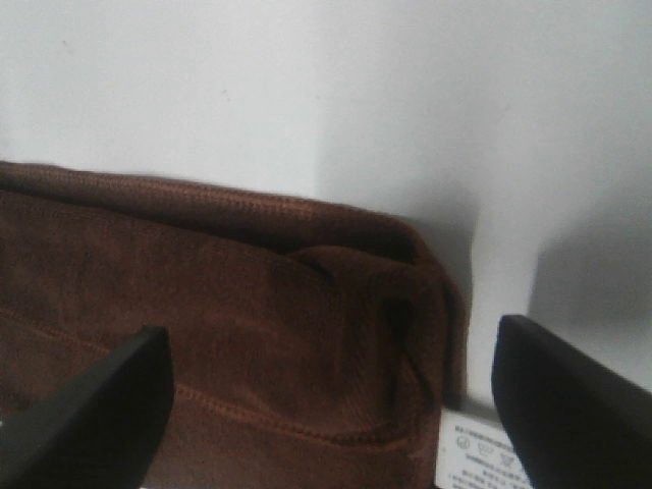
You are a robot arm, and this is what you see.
**Question:** How far is point (501, 377) from me, looking through this camera?
**Answer:** In camera coordinates, point (501, 377) has a depth of 11.6 cm.

**Question:** What is the Euclidean distance between point (279, 452) and point (567, 36)?
**Answer:** The distance from point (279, 452) to point (567, 36) is 16.0 cm.

**Question:** Does point (174, 329) sit beyond the 8.4 cm mark from the camera?
**Answer:** yes

**Question:** Point (98, 158) or point (424, 306), farther from camera?
**Answer:** Seen from the camera, of point (98, 158) and point (424, 306) the further one is point (98, 158).

**Question:** What's the depth to point (539, 228)?
**Answer:** Point (539, 228) has a depth from the camera of 13.2 cm.

